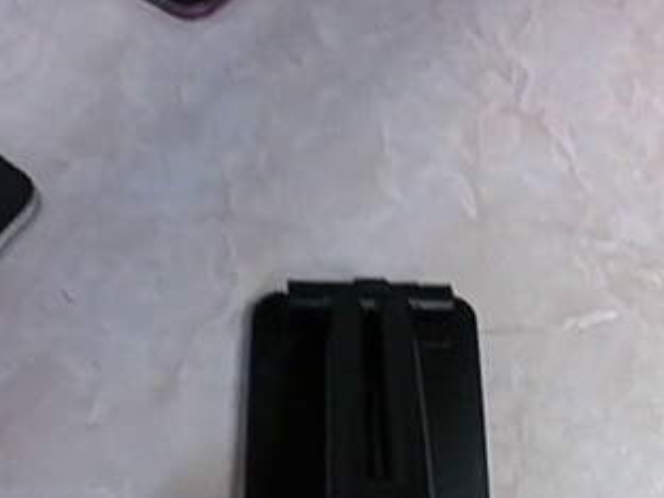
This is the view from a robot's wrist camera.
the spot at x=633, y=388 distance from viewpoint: 0.23 meters.
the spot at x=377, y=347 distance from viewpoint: 0.20 meters.
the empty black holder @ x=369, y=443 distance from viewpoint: 0.18 meters.
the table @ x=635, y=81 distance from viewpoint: 0.30 meters.
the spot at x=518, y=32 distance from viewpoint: 0.31 meters.
